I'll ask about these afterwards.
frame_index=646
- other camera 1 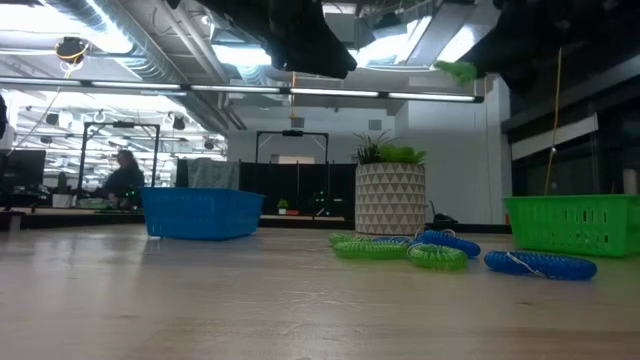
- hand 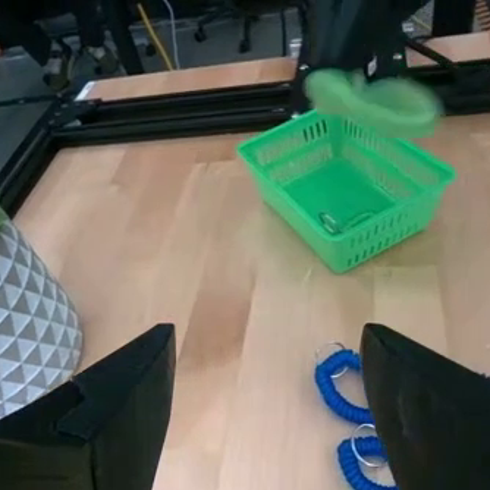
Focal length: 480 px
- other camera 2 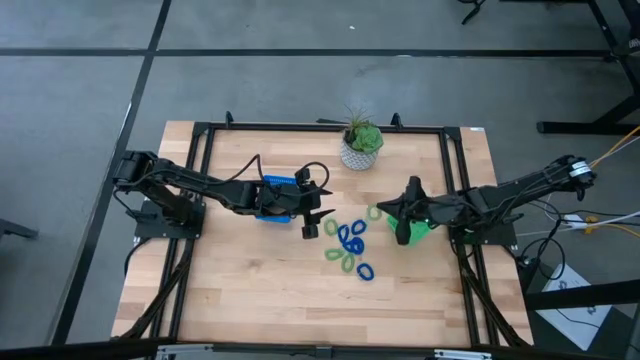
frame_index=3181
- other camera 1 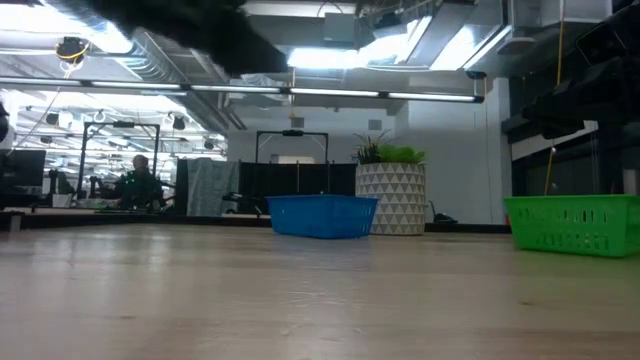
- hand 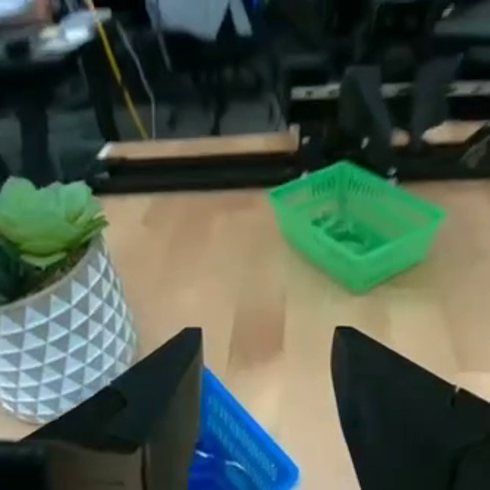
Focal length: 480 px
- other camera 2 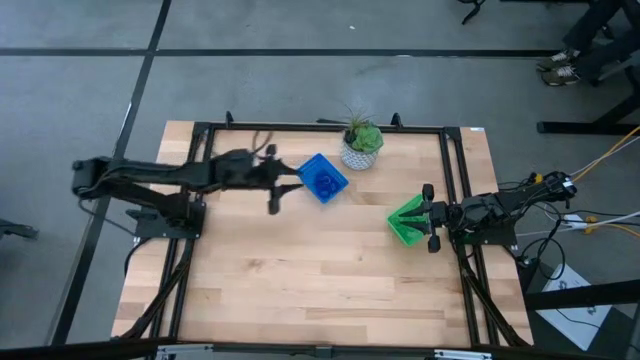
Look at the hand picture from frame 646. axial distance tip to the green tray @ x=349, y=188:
0.341 metres
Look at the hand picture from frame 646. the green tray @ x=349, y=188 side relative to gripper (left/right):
right
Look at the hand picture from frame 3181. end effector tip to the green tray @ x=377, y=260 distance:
0.341 metres
